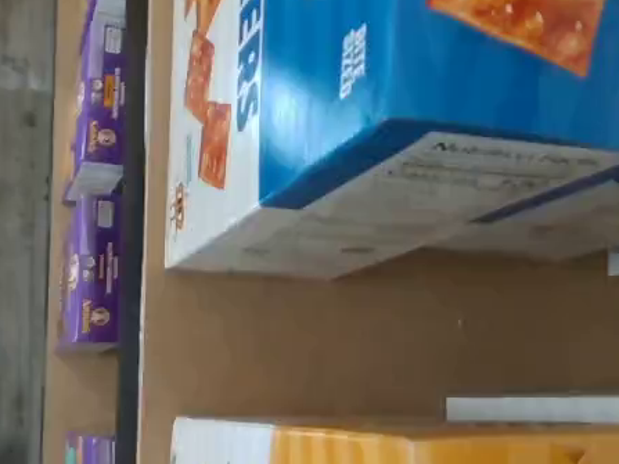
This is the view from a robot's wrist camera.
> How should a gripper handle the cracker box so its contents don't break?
Grip it gently by its sides without squeezing hard, since the cardboard can crush and the crackers can break.
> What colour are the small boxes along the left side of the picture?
Purple
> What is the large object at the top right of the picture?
It is a box of bite-sized crackers.
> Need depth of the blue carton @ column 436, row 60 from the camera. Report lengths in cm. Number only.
15.1
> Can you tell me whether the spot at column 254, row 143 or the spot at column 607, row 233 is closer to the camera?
spot at column 254, row 143
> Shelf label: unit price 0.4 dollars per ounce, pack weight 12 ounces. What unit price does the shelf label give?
The label gives a unit price of 0.4 dollars per ounce.
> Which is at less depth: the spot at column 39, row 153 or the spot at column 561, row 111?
spot at column 561, row 111
